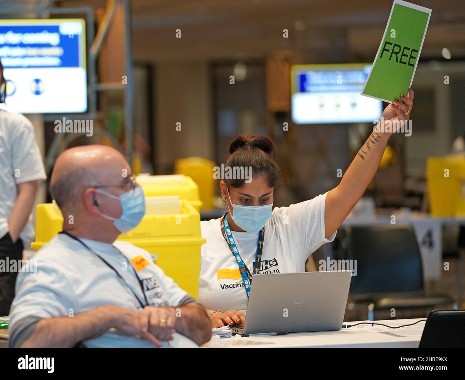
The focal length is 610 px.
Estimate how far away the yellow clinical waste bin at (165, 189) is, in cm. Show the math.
Opposite edges: (135, 178), (199, 195)
Real size ≈ 33.9 cm
Apparent size = sqrt((199 - 135)^2 + (195 - 178)^2) = 66 px
Depth = focal length * real size / apparent size = 610 * 33.9 / 66 = 313.3 cm
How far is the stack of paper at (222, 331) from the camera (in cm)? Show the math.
Opposite edges: (212, 334), (232, 331)
Real size ≈ 6.5 cm
Apparent size = sqrt((232 - 212)^2 + (334 - 331)^2) = 20 px
Depth = focal length * real size / apparent size = 610 * 6.5 / 20 = 198.2 cm
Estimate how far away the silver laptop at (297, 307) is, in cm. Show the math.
Opposite edges: (247, 305), (347, 301)
Real size ≈ 32.2 cm
Apparent size = sqrt((347 - 247)^2 + (305 - 301)^2) = 100 px
Depth = focal length * real size / apparent size = 610 * 32.2 / 100 = 196.4 cm
